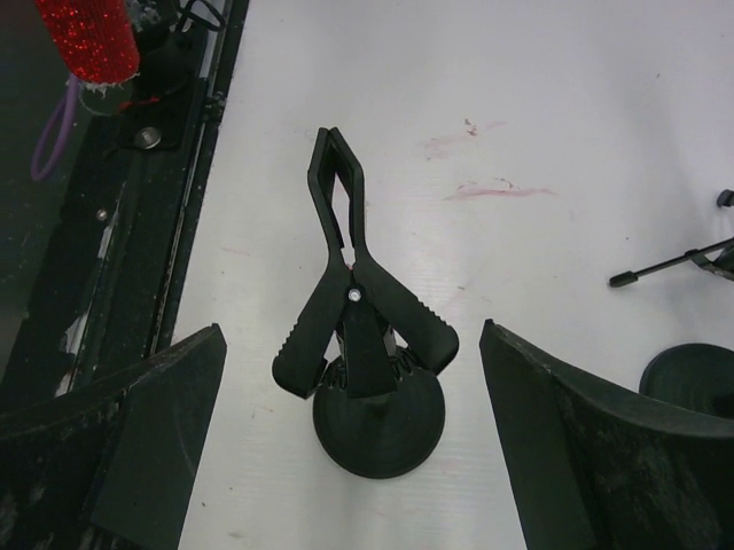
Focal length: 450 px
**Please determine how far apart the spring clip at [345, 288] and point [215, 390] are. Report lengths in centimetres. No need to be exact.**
around 5 centimeters

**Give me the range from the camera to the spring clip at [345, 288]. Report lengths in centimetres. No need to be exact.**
around 13 centimeters

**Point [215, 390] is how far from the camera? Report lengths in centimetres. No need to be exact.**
around 14 centimeters

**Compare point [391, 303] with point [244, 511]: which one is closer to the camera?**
point [391, 303]

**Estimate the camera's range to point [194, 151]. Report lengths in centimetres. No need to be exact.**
around 50 centimeters

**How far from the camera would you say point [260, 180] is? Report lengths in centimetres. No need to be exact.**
around 48 centimeters

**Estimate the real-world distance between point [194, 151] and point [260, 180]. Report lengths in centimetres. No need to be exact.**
around 9 centimeters

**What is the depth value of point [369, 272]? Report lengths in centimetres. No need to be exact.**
around 13 centimeters

